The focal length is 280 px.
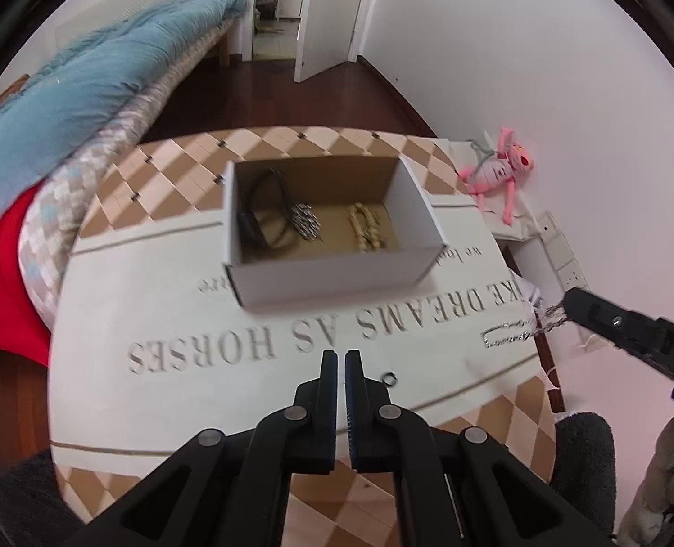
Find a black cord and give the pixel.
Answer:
(264, 214)

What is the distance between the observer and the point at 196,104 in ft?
3.96

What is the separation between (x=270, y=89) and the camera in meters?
1.37

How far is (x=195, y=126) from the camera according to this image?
3.576 feet

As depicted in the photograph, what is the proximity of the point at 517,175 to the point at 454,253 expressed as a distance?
654 mm

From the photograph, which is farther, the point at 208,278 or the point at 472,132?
the point at 472,132

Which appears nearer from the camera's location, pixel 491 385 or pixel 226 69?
pixel 491 385

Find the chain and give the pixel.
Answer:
(511, 334)

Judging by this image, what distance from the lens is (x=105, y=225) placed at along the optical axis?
0.843ft

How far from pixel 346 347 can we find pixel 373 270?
0.07 m

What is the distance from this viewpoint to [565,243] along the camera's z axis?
61.0 cm

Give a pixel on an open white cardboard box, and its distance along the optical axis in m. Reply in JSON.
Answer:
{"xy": [331, 273], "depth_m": 0.220}

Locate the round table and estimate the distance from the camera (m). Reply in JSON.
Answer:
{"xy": [156, 321], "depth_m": 0.217}

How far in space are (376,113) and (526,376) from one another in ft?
4.94

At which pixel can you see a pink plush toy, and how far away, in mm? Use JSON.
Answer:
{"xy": [498, 164], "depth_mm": 720}

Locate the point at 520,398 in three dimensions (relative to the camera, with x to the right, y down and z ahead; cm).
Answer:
(20.2, 13.5, 23.2)

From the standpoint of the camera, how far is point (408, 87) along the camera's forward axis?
129.3 cm

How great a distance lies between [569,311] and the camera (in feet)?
0.39

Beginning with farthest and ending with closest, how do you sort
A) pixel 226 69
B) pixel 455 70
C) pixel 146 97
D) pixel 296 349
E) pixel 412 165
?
1. pixel 226 69
2. pixel 455 70
3. pixel 146 97
4. pixel 412 165
5. pixel 296 349

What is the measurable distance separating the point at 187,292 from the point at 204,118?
1321 millimetres

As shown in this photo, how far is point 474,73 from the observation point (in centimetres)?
79.2

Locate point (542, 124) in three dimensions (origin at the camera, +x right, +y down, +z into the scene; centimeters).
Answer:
(63.5, -47.4, 58.9)

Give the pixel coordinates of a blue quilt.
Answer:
[88,84]
